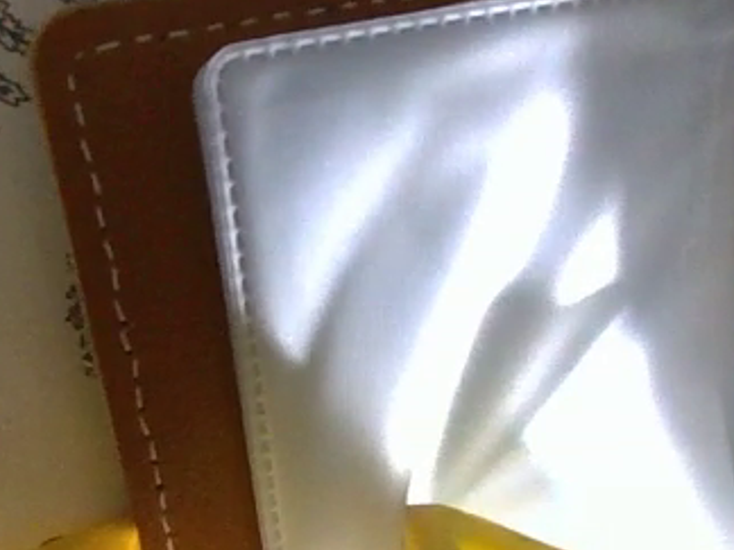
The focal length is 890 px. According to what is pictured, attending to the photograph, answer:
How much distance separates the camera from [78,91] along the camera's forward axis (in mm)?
73

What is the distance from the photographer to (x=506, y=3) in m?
0.086

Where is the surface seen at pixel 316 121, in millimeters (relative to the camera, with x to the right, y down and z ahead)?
(-5, -14, 82)

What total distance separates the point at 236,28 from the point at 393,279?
0.030 metres

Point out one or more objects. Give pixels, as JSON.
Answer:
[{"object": "clear sleeve", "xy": [483, 259]}]

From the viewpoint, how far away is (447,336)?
0.095 metres

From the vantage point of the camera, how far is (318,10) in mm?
79

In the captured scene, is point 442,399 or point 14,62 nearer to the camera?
point 14,62

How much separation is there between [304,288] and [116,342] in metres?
0.019

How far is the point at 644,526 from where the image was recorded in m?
0.115

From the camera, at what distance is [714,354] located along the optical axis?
112 mm

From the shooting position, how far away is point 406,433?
9.6 centimetres

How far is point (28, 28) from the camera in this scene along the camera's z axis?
2.88 inches

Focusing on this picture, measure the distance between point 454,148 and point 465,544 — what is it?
0.038m

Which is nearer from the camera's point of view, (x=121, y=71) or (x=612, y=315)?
(x=121, y=71)

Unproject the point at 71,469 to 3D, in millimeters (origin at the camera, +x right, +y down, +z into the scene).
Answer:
(-30, 20, 88)
